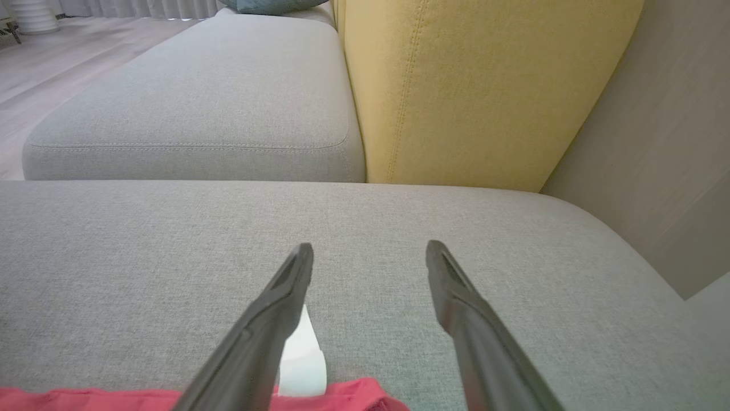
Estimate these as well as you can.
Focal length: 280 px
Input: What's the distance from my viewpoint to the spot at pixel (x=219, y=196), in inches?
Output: Approx. 11.6 in.
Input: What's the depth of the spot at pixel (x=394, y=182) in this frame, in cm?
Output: Approx. 46.0 cm.
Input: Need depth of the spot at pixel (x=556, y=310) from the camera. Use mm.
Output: Approx. 221 mm.
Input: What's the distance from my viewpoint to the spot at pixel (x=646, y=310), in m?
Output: Approx. 0.236 m.
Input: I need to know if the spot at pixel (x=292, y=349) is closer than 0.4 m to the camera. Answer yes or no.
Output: Yes.
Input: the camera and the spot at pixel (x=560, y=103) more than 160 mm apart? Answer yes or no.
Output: Yes.
